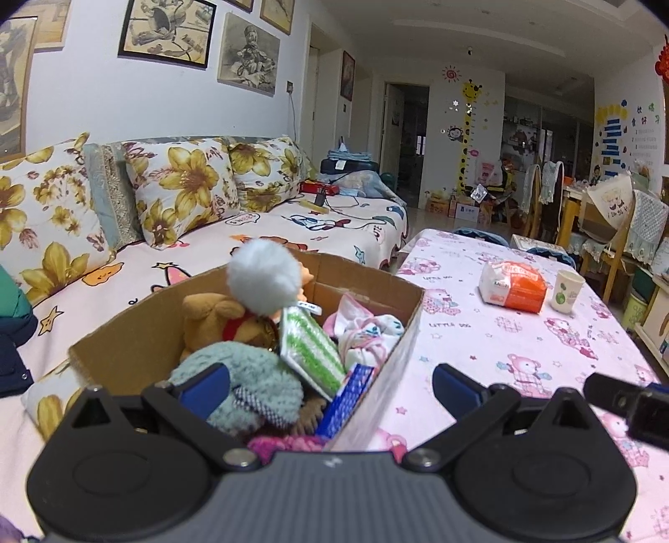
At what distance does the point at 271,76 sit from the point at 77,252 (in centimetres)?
157.1

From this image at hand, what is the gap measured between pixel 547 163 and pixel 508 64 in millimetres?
1949

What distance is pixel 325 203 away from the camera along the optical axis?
158.4 cm

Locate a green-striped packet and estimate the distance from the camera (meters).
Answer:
(309, 351), 0.226 meters

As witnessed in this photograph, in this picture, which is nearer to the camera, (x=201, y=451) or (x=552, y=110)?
(x=201, y=451)

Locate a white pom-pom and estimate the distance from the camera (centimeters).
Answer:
(259,272), 23.7 centimeters

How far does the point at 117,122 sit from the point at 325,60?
7.756 feet

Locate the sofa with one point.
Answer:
[292,225]

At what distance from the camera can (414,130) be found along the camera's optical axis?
13.799ft

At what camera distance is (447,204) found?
361.0cm

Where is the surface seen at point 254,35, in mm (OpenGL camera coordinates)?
(-431, 1421, -1239)

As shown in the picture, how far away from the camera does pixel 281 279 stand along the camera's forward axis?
24.3 cm

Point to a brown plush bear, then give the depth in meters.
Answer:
(208, 311), 0.245 meters

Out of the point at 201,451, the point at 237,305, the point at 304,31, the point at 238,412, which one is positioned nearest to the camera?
the point at 201,451

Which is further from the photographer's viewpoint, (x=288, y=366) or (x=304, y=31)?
(x=304, y=31)

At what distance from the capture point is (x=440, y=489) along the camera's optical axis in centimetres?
4.9

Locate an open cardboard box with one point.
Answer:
(138, 346)

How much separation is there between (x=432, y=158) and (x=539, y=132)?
188.9 centimetres

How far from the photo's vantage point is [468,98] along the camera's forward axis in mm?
3089

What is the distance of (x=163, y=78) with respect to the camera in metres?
0.885

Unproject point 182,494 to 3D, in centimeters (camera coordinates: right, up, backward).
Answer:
(-2.8, -3.8, -4.4)

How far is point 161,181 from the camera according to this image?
2.600 feet

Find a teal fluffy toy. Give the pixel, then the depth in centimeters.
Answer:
(247, 376), 19.0 centimeters
